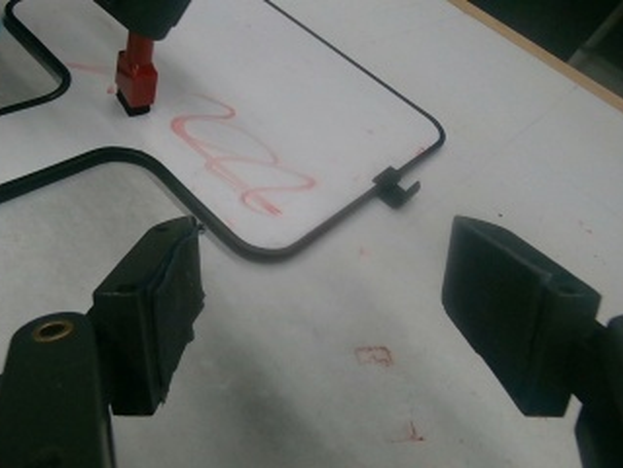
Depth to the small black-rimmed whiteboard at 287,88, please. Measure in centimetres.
approx. 23.3 centimetres
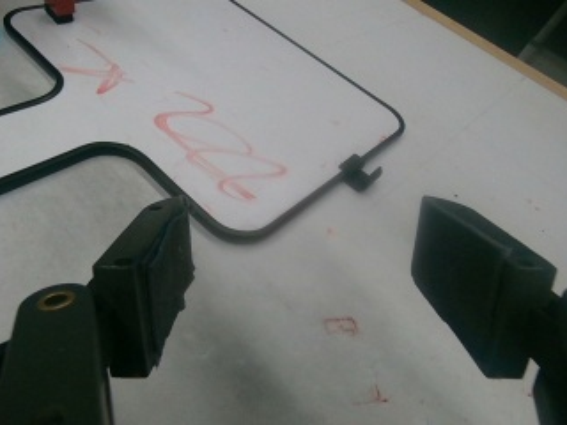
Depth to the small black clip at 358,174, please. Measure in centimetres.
approx. 20.4 centimetres
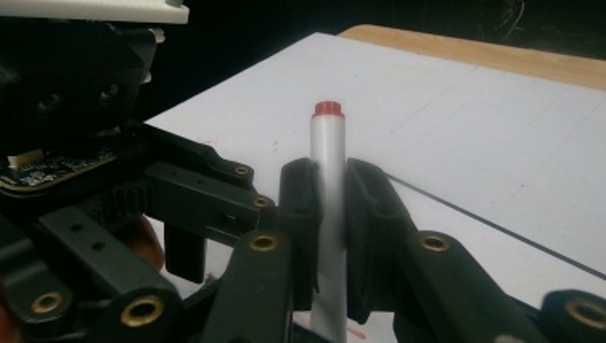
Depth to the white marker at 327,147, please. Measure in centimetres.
approx. 10.2 centimetres
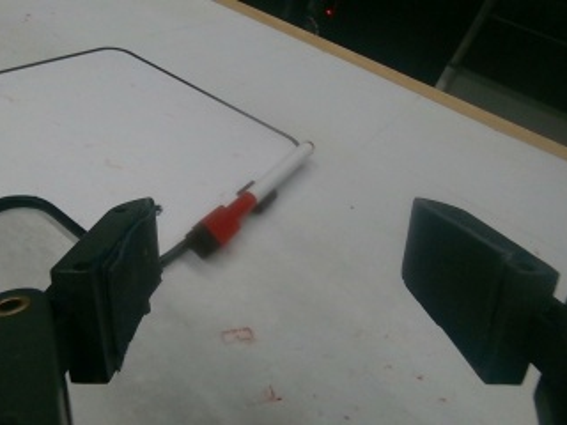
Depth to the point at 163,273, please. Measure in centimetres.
approx. 17.4 centimetres
